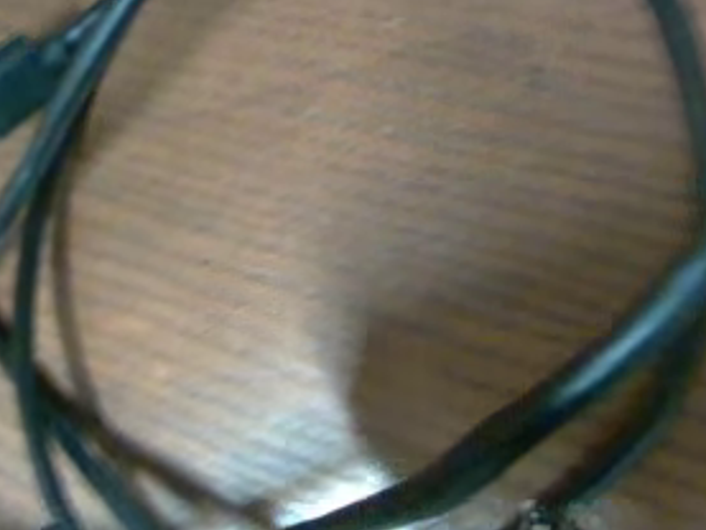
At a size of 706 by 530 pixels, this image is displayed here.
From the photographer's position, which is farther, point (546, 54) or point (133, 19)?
point (133, 19)

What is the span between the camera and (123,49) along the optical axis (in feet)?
0.549

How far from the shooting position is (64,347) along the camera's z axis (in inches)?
6.44

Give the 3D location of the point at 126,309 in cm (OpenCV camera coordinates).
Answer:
(-4.5, 0.9, 16.1)

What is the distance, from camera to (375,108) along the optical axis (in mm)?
151

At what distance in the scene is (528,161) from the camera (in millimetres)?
143

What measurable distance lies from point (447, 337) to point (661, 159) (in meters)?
0.045

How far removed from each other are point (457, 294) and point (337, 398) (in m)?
0.028

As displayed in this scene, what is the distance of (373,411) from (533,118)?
0.057m

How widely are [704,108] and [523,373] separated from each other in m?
0.051

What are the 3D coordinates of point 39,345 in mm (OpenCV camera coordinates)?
(-65, 17, 165)

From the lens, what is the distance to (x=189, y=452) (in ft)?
0.505

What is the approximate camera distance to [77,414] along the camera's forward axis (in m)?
0.161

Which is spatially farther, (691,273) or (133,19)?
(133,19)

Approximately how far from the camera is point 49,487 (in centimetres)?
15.8

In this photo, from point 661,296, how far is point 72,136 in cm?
11.6

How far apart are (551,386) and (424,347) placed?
22 millimetres

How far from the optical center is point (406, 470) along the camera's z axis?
0.469ft

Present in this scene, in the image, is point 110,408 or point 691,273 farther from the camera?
point 110,408

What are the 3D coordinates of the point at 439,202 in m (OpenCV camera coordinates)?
(0.015, -0.011, 0.147)

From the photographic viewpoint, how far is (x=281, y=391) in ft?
0.493
